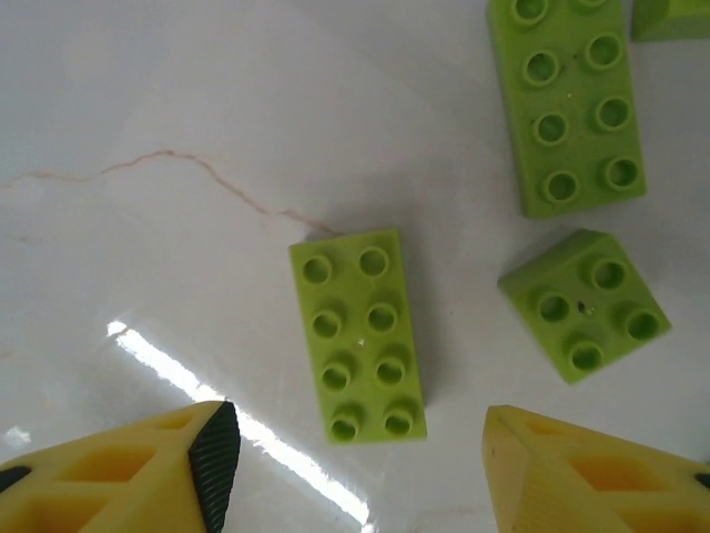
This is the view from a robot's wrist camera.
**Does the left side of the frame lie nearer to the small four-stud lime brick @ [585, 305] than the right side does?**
no

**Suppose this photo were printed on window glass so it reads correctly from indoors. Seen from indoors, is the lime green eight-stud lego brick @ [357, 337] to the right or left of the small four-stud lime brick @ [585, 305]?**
left

